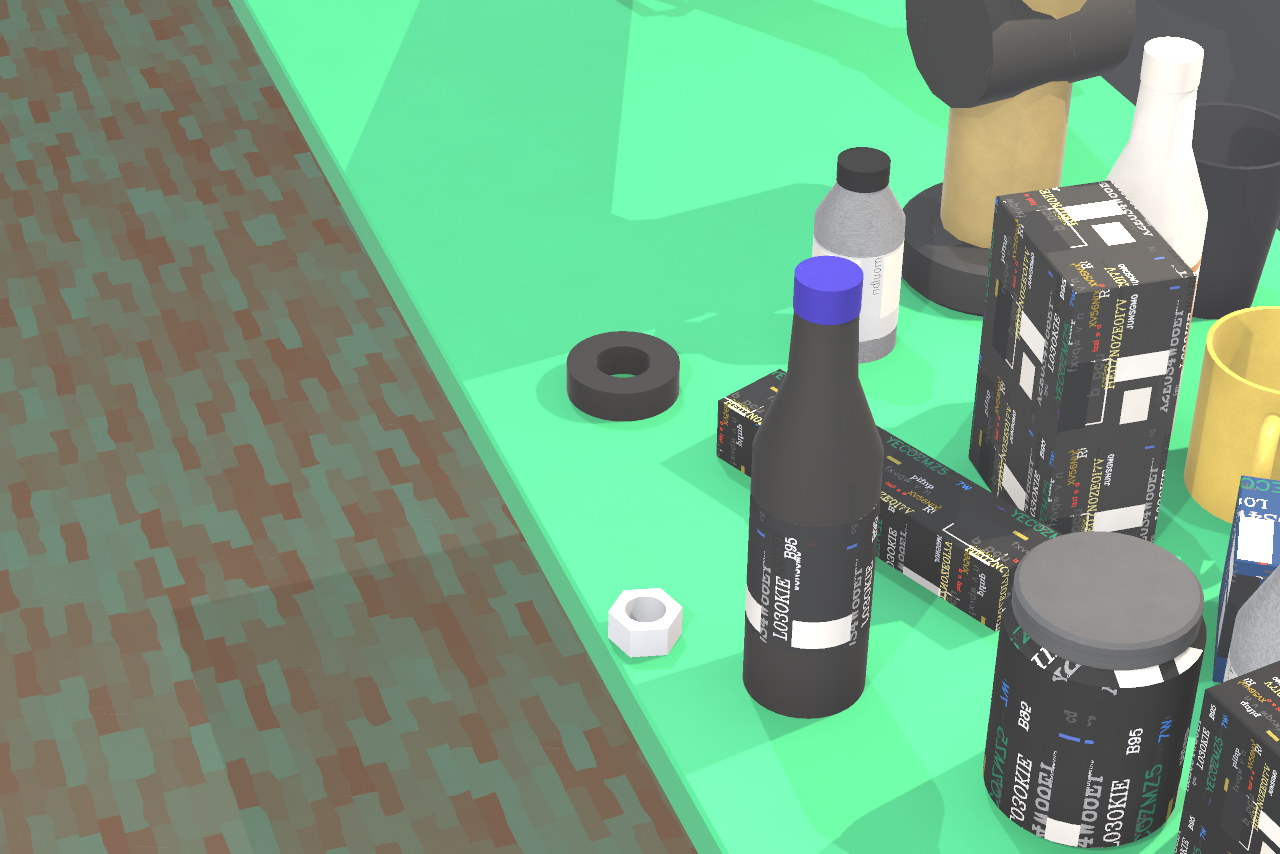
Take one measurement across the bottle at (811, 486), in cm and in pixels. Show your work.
Actual span ≈ 5.8 cm
Endpoints: (751, 484), (880, 490)
Span in the image = √((880 - 751)² + (490 - 484)²) = 129 px
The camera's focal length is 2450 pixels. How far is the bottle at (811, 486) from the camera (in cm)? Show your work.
Depth = focal length × actual span / span in the image = 2450 × 5.8 / 129 = 110.2 cm
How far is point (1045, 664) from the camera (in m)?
1.050
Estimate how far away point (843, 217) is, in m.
1.378
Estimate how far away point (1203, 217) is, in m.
1.286
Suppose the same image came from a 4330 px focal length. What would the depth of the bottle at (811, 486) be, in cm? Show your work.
Depth = focal length × actual span / span in the image = 4330 × 5.8 / 129 = 194.7 cm
